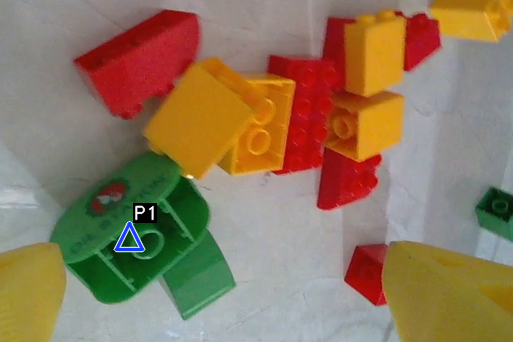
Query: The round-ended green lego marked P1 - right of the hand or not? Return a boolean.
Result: false
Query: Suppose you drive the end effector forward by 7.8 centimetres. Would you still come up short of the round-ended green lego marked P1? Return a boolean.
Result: false
